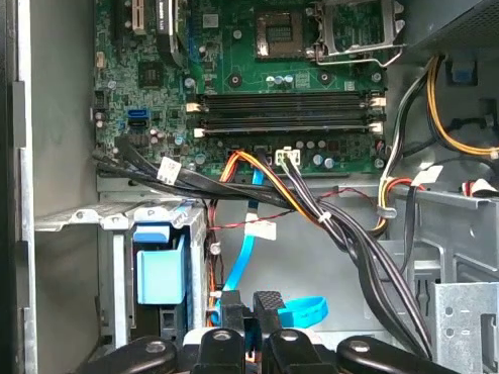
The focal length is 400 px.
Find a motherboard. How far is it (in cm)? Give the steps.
Position in the image: (248, 26)
Endpoints: (95, 41), (394, 41)
Size in pixels = 394 - 95 = 299 px
Real size ≈ 24.4 cm
Depth = focal length · real size / size in pixels = 400 · 24.4 / 299 = 32.6 cm
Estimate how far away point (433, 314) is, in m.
0.19
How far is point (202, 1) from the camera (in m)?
0.34
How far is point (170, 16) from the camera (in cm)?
27.0
